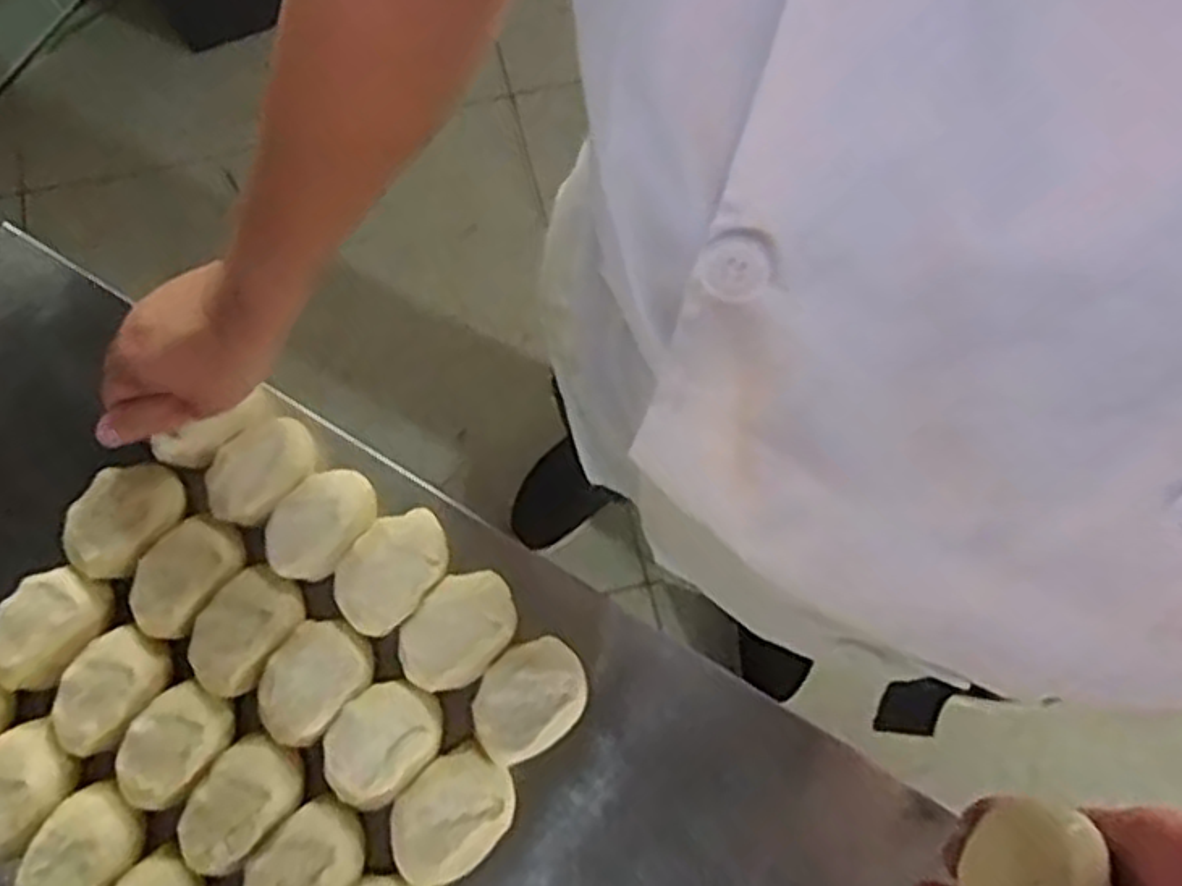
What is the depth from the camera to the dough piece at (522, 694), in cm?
51.9
